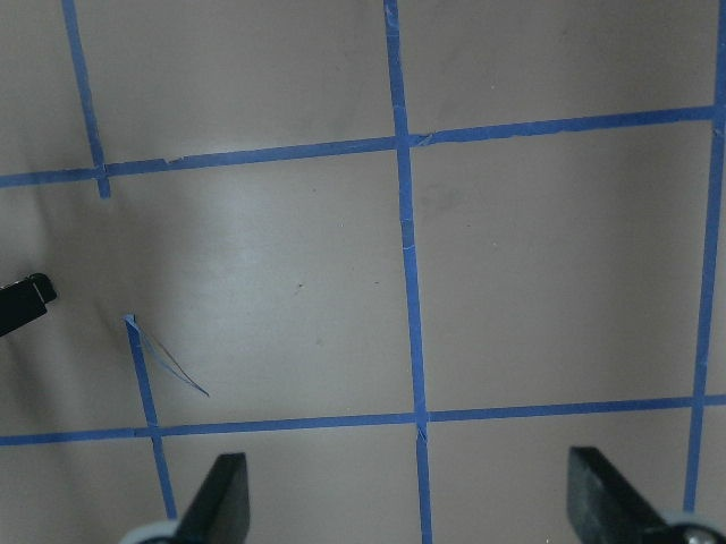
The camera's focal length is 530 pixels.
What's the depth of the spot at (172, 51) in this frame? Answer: 40.5 centimetres
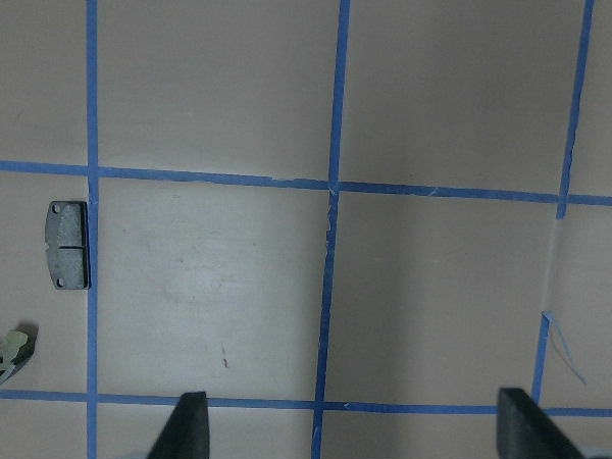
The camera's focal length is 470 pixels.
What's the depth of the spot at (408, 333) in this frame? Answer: 50.9 centimetres
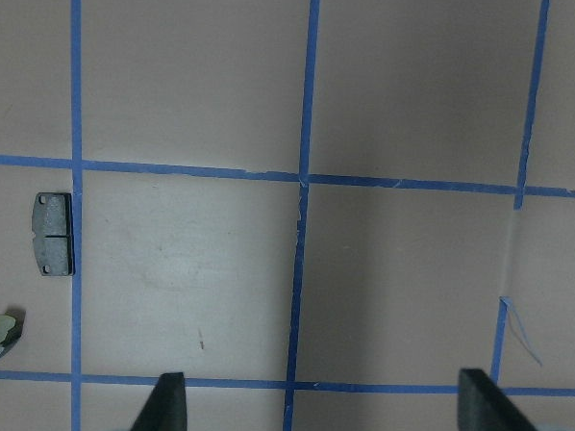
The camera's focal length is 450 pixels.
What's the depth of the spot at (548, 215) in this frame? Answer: 50.6 centimetres
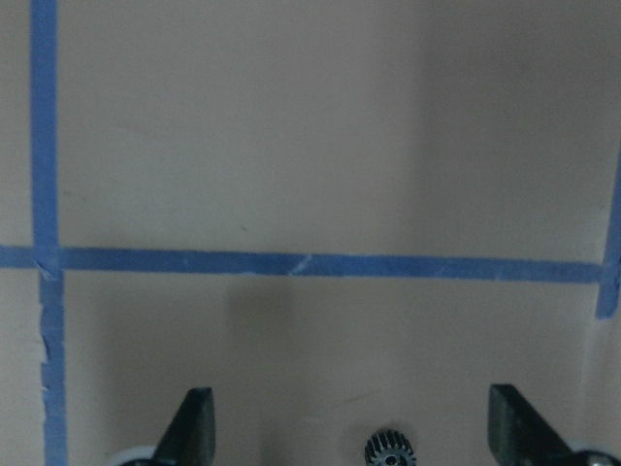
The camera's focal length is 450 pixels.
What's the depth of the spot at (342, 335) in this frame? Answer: 19.8 centimetres
